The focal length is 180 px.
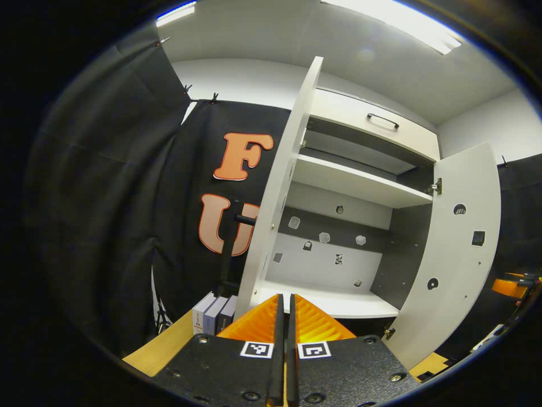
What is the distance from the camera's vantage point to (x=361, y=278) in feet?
2.004

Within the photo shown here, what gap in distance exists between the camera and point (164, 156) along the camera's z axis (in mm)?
812

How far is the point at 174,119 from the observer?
0.843m

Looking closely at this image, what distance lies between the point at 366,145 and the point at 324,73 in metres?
1.756

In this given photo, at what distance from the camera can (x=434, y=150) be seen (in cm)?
36.3

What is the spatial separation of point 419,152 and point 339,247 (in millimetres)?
468

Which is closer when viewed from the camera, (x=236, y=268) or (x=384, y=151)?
(x=384, y=151)

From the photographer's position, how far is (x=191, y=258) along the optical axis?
0.813 meters

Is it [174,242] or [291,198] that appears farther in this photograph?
[174,242]

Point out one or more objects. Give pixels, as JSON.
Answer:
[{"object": "white shoe cabinet", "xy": [354, 183]}]

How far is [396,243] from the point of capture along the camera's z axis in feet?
1.713

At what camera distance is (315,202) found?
62.5 centimetres

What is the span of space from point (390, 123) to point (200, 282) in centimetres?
109.7

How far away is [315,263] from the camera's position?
24.60 inches

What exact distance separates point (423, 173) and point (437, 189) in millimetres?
112

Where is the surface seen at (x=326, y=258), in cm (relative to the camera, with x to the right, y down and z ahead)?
(20.4, 23.2, 62.2)

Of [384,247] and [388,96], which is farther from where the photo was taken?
[388,96]

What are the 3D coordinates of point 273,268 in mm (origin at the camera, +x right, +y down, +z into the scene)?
(5, 276, 634)
